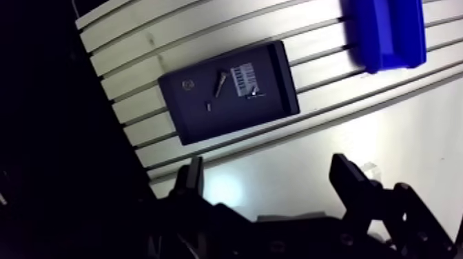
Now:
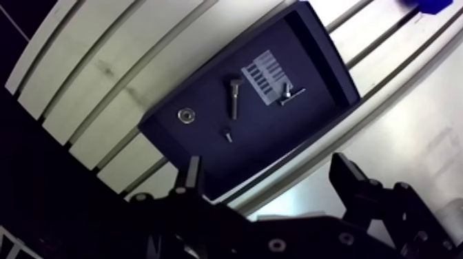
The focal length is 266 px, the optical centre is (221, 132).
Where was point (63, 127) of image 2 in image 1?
[104, 65]
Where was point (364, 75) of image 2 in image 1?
[310, 100]
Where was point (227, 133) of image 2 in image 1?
[208, 104]
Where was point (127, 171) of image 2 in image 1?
[134, 109]
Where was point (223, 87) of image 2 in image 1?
[216, 75]
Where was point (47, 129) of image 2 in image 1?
[92, 62]
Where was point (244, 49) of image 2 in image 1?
[236, 57]
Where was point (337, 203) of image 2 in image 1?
[268, 186]
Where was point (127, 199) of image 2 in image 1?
[125, 130]
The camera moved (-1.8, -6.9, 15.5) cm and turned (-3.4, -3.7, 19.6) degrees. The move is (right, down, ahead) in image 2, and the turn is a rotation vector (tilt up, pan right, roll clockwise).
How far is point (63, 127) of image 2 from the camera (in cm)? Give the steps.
Same point in image 1: (104, 65)
Lens distortion: too large to triangulate
Estimated depth ≈ 28.9 cm
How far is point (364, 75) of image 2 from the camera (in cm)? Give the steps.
Same point in image 1: (310, 100)
Lens distortion: too large to triangulate
Estimated depth ≈ 27.9 cm
